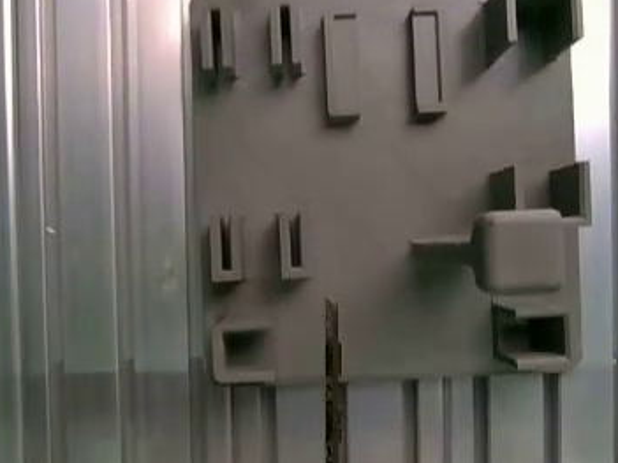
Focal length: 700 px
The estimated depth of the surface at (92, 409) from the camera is 38 cm.
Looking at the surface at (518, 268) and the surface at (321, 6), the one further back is the surface at (321, 6).
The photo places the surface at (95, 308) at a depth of 38 cm.
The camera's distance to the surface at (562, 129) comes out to 39 cm.
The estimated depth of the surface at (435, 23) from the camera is 38 cm.
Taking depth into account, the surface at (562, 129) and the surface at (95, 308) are 27 cm apart.
